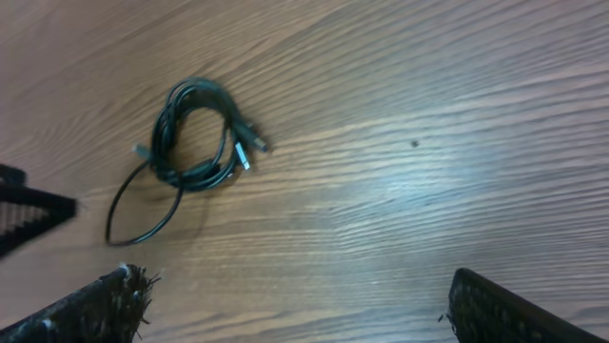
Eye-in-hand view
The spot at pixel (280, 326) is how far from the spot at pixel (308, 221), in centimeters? Roughly 10.4 centimeters.
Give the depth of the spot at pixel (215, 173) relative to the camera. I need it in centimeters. It's roughly 32.7 centimeters from the lens.
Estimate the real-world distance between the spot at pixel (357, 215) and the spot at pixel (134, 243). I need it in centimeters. Straight line: 28.4 centimeters.
